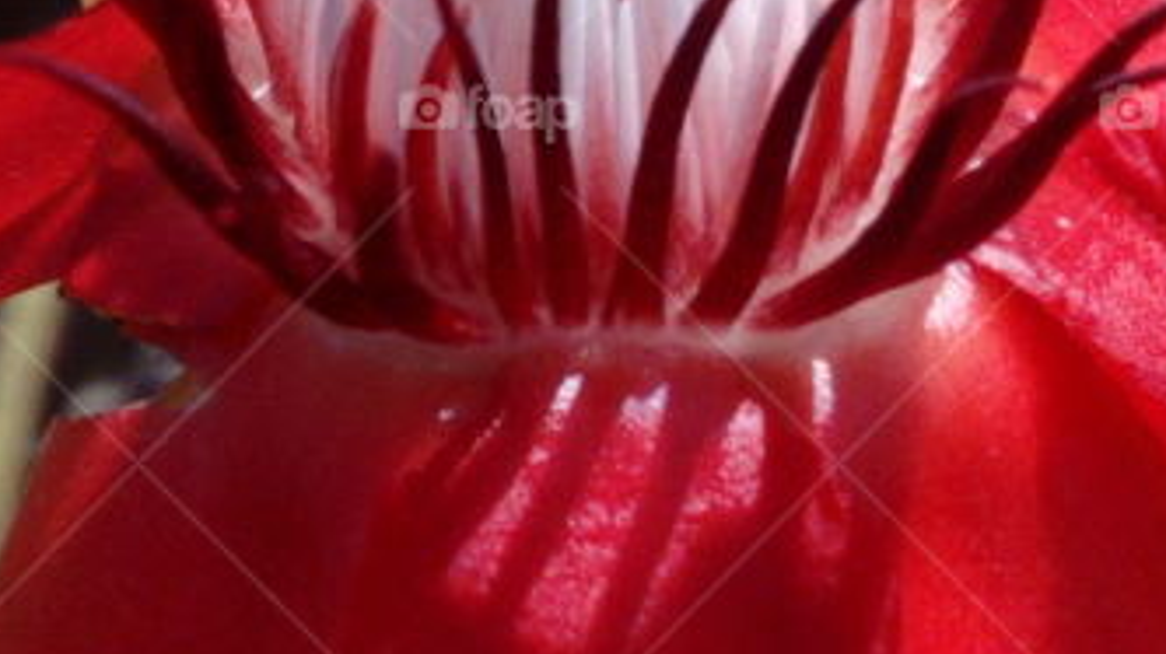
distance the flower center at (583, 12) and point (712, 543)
Measured point to point, the flower center at (583, 12) and point (712, 543) are 1.8 cm apart.
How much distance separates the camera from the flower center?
The z-distance from the camera to the flower center is 19.8 cm.
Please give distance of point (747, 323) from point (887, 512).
The direct distance between point (747, 323) and point (887, 512) works out to 0.9 cm.
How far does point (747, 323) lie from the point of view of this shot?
Point (747, 323) sits 19.7 cm from the camera.
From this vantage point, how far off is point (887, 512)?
The photo places point (887, 512) at a depth of 19.1 cm.
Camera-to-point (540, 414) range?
The z-distance from the camera to point (540, 414) is 19.5 cm.
